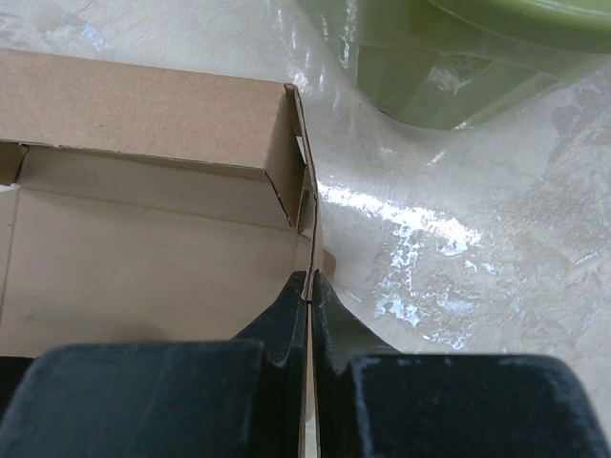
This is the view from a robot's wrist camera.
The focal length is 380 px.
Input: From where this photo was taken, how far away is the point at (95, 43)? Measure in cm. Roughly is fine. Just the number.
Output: 25
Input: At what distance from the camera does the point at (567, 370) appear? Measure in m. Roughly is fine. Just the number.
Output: 0.03
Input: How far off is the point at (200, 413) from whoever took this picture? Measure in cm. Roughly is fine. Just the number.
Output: 3
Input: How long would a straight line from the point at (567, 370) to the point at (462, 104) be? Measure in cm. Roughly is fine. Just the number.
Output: 15
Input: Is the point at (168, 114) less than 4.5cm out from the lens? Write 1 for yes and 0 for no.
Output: 0
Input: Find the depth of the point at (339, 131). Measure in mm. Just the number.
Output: 242
